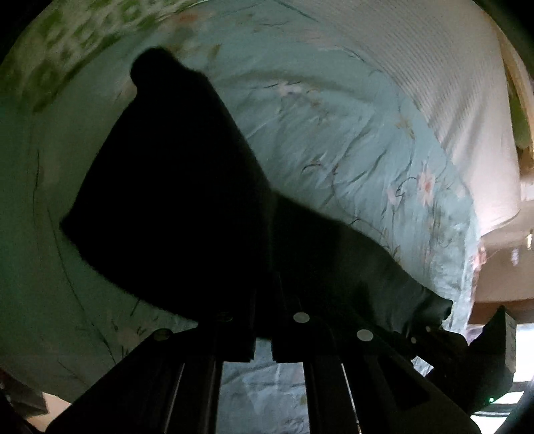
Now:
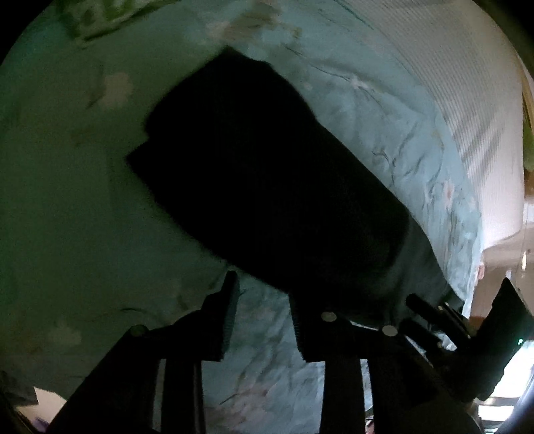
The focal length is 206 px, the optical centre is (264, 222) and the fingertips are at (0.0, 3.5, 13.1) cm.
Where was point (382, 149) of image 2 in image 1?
[317, 158]
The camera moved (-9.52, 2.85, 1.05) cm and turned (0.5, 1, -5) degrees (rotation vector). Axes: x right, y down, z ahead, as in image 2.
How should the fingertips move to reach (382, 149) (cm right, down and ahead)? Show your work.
Match in image 1: (317, 158)
Lens distortion: too large to triangulate
Depth ≈ 24.2 cm
Right of the camera ≈ 16.7 cm
Down from the camera ≈ -10.3 cm
Offset = (right, down, depth) - fingertips = (16.7, -10.3, 24.2) - (0.0, 3.5, 13.1) = (16.7, -13.8, 11.1) cm
Would closing now pinch that exact spot? no
